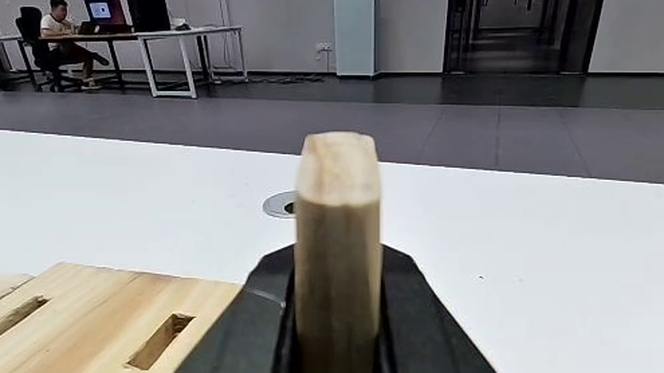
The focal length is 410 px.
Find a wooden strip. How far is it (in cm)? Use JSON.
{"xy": [337, 211], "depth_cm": 6.1}
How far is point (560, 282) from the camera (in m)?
0.229
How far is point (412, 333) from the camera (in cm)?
6.4
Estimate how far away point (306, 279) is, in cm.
6.4
